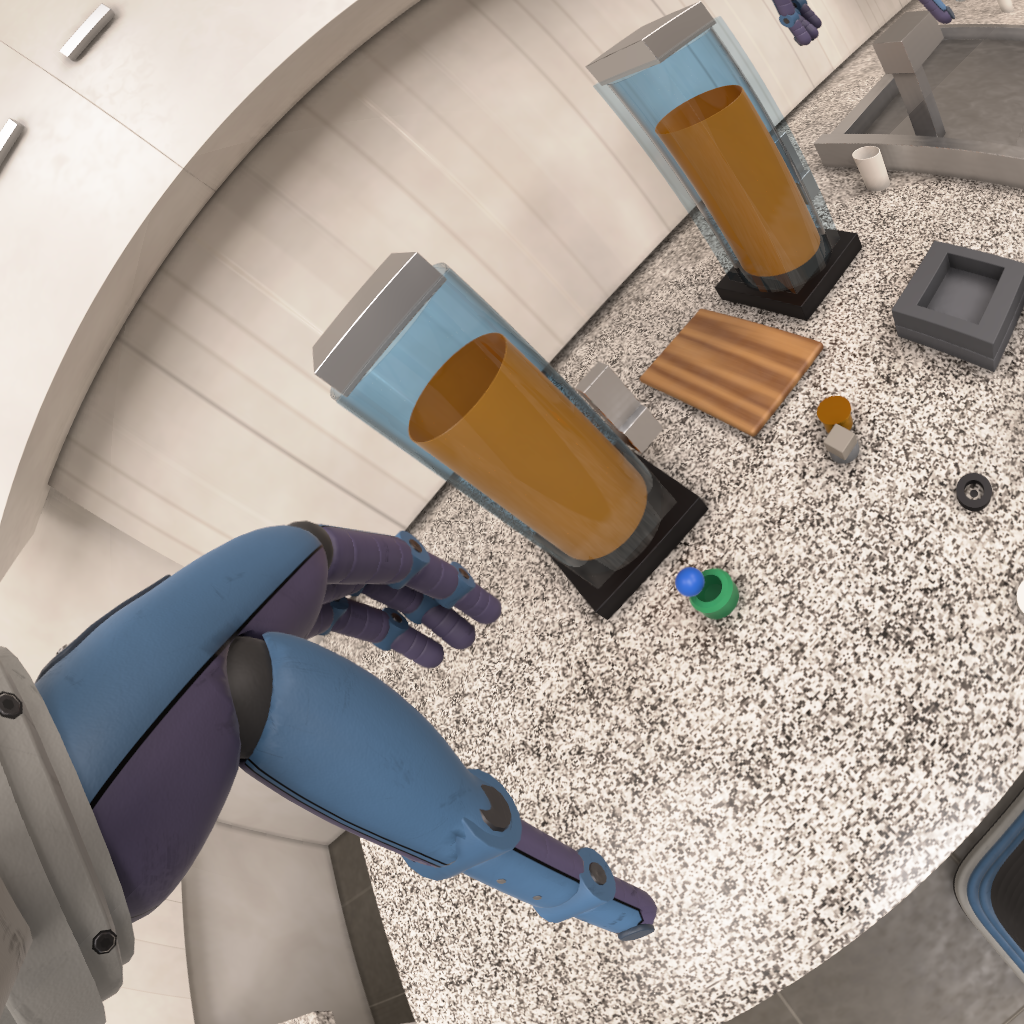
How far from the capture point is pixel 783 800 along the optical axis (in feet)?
1.68

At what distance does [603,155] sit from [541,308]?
0.48 m

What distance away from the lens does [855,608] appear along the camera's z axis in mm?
572

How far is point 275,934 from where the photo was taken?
5.391ft

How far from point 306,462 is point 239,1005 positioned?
225.3 cm

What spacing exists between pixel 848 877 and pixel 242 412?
1.47m

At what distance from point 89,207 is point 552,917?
105.6 centimetres

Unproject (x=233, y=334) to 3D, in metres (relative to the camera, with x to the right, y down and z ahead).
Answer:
(-0.664, -0.423, 1.048)

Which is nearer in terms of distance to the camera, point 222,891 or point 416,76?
point 416,76

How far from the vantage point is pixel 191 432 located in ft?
3.64

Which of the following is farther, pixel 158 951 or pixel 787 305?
pixel 158 951

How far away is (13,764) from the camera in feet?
0.10

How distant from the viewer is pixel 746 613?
2.259ft

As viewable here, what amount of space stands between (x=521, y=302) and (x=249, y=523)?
95.1cm

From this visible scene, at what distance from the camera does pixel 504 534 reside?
1181 millimetres

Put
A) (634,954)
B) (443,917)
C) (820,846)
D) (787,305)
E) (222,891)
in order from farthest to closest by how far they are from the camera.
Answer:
(222,891) > (787,305) > (443,917) > (634,954) > (820,846)

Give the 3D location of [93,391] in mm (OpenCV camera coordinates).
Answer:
(-1037, -299, 948)

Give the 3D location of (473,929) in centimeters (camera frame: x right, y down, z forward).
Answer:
(-6.6, 72.0, 67.7)

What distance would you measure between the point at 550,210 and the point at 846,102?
1.21 meters

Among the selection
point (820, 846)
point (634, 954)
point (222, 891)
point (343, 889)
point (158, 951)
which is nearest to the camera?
point (820, 846)

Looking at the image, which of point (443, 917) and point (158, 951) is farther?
point (158, 951)

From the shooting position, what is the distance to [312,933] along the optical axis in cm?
178.4

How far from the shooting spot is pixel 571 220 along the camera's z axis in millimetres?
1220
